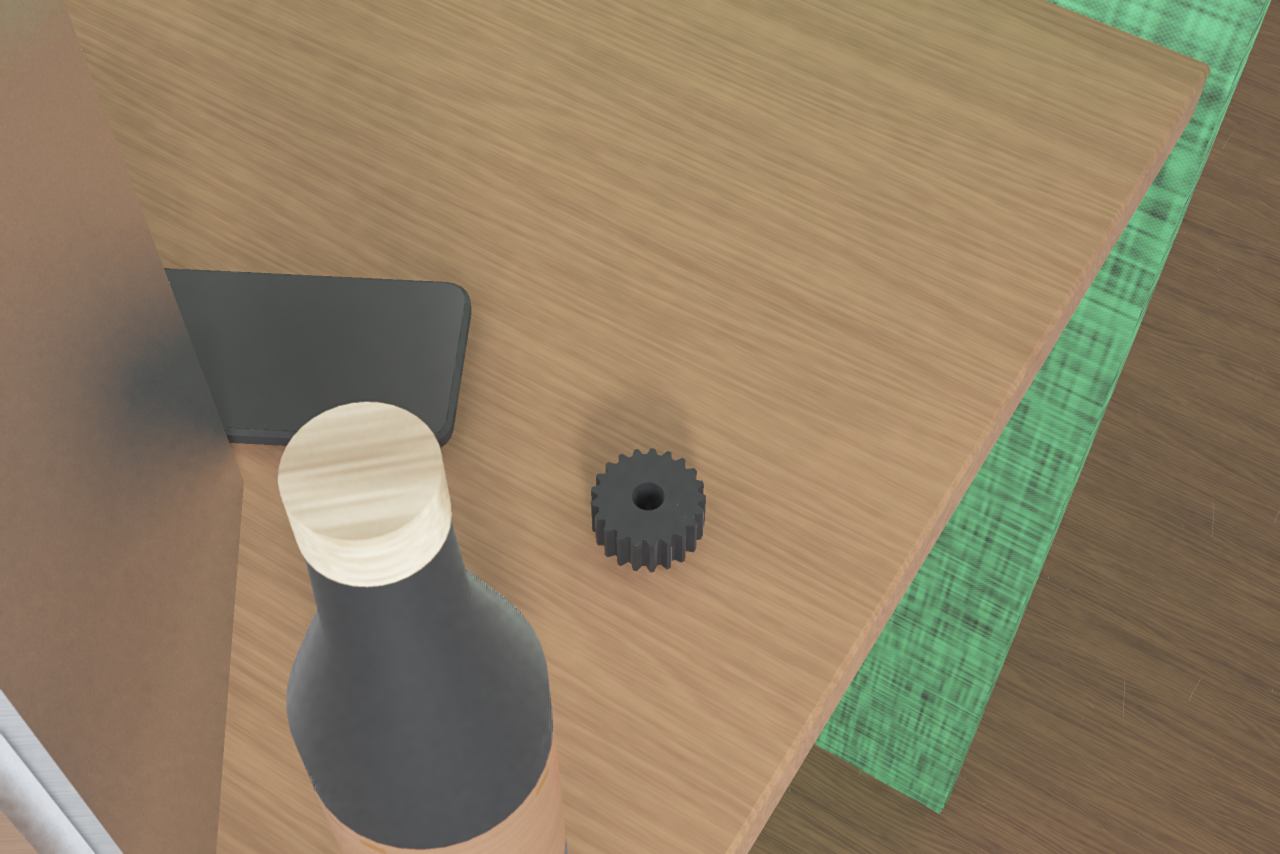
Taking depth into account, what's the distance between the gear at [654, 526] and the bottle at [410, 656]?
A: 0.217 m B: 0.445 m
A: 0.217 m
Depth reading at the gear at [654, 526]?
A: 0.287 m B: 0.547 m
B: 0.547 m
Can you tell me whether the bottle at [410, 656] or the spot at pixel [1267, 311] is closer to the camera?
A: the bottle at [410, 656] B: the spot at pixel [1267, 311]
A: the bottle at [410, 656]
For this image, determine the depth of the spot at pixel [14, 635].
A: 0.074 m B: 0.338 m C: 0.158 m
B: 0.338 m
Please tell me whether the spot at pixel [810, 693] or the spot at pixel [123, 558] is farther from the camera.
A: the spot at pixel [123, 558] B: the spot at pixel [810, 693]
B: the spot at pixel [810, 693]
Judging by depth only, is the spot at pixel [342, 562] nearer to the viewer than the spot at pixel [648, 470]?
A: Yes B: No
A: Yes
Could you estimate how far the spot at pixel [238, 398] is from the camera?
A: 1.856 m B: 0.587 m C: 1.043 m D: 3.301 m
B: 0.587 m
